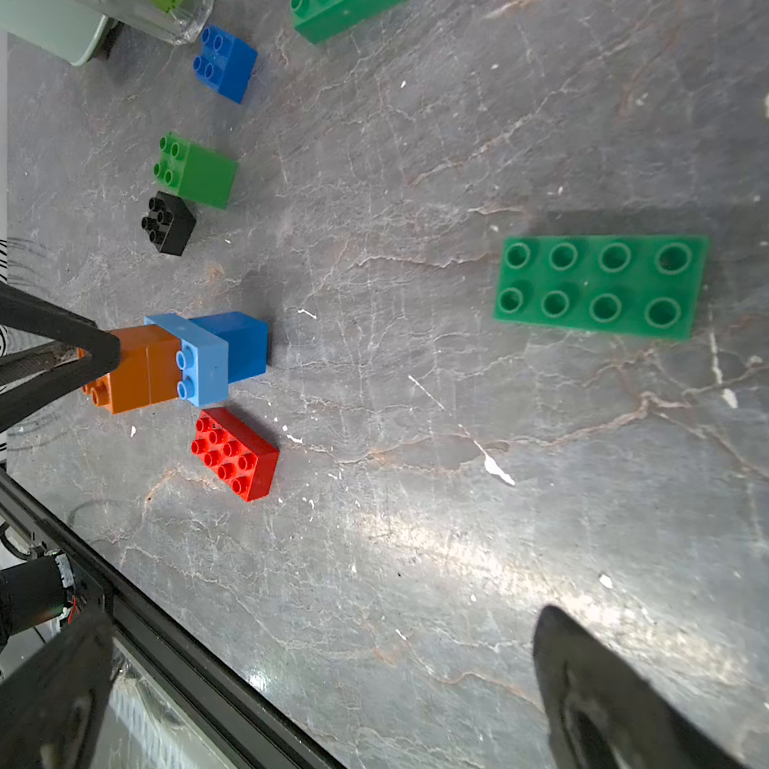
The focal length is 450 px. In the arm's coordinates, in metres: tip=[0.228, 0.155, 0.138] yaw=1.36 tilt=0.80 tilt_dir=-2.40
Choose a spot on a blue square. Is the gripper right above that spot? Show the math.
Blue square: at (227, 62)
Spot straight below the gripper: (520, 490)
Offset right in the picture ≈ -0.177 m
Offset up in the picture ≈ 0.228 m
Picture right, in the arm's axes = (cos(yaw), sin(yaw)) = (cos(1.36), sin(1.36)) = (0.209, 0.978)
Picture up, in the arm's axes = (-sin(yaw), cos(yaw)) = (-0.978, 0.209)
Move = offset right * picture right + offset up * picture up = -0.177 * (0.209, 0.978) + 0.228 * (-0.978, 0.209) = (-0.260, -0.125) m
Goal = tip + move = (0.228, 0.155) + (-0.260, -0.125) = (-0.032, 0.030) m
Length of the move = sqrt((-0.260)^2 + (-0.125)^2) = 0.288 m
Lined up (within 0.02 m)? 0.288 >= 0.02, so no
